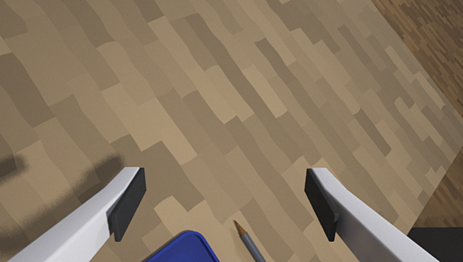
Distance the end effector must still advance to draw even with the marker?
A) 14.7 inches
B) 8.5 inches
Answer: B)
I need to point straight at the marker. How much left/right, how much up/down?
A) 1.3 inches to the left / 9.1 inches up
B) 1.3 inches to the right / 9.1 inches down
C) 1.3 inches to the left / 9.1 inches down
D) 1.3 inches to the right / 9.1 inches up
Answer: B)
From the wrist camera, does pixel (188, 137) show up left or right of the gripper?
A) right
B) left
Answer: B)
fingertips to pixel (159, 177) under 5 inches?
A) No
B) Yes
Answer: A)
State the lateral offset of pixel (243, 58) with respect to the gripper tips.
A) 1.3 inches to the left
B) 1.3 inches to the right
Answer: B)
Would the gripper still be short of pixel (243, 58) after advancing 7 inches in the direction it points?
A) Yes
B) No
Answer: A)
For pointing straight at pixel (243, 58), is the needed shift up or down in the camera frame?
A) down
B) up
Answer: B)
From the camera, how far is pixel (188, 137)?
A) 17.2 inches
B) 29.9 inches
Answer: A)
